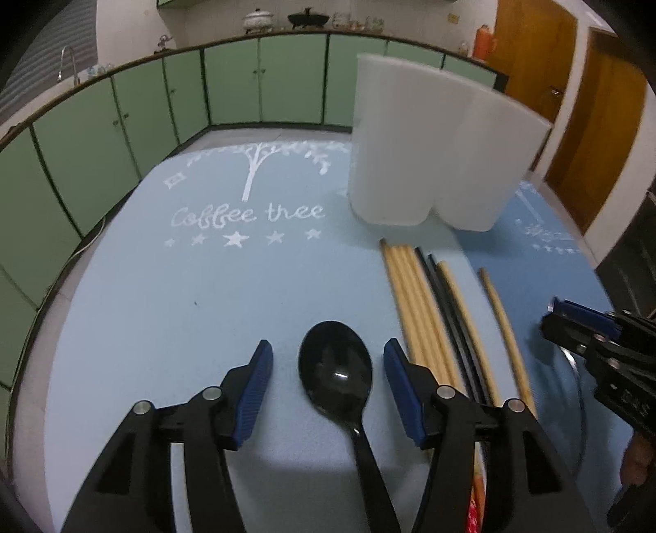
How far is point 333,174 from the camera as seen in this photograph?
0.230 meters

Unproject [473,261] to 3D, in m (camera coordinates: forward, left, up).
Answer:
(0.174, -0.115, 0.014)

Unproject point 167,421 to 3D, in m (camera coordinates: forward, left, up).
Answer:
(0.061, 0.054, -0.048)

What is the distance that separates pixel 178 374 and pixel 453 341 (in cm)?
15.6

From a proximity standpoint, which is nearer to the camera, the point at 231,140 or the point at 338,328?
the point at 338,328

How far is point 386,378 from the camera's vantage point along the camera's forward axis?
11.9cm

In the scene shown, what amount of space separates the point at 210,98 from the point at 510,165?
83.03 inches

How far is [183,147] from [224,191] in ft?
5.733

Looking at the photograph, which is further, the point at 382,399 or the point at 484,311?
the point at 484,311

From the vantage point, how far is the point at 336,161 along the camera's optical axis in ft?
0.805

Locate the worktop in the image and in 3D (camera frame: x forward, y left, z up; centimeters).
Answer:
(164, 320), at (12.9, 10.0, -2.5)

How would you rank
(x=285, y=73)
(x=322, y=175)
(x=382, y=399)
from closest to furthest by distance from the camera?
(x=382, y=399) → (x=322, y=175) → (x=285, y=73)

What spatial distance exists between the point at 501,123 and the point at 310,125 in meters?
1.785

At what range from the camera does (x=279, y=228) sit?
0.589 ft

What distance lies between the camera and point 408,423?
0.076 meters

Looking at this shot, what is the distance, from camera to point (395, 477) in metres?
0.087

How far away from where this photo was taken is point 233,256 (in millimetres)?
161

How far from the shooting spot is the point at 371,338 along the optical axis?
13.3cm
